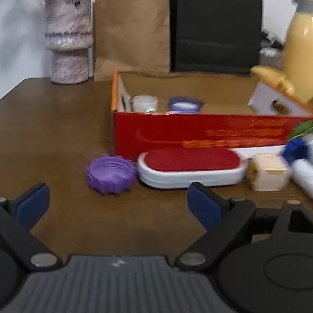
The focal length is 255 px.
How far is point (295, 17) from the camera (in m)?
0.516
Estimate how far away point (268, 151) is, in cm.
30.7
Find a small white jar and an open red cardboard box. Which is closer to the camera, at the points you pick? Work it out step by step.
Small white jar: pixel (144, 102), depth ≈ 47.1 cm
Open red cardboard box: pixel (205, 131), depth ≈ 30.9 cm
Depths: 30.9 < 47.1
Answer: open red cardboard box
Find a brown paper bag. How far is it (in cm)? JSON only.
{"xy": [131, 28], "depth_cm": 64.8}
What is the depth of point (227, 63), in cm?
63.6
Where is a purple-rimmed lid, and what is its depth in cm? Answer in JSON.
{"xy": [184, 104], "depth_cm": 49.9}
